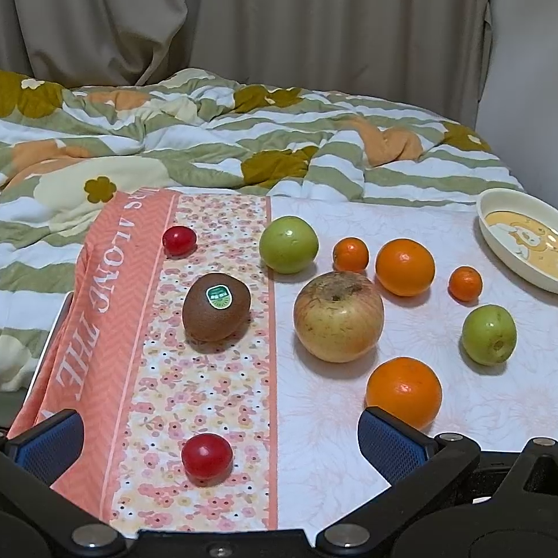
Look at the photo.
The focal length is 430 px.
Would the brown kiwi overhang the gripper less than the small round red fruit at pixel <207, 455> does? no
If the small round red fruit at pixel <207, 455> and the brown kiwi were each laid flat in a case, which would need the longer case, the small round red fruit at pixel <207, 455> or the brown kiwi? the brown kiwi
If the photo were read like a map with north at the top, which of the brown kiwi or the small round red fruit at pixel <207, 455> would be further north? the brown kiwi
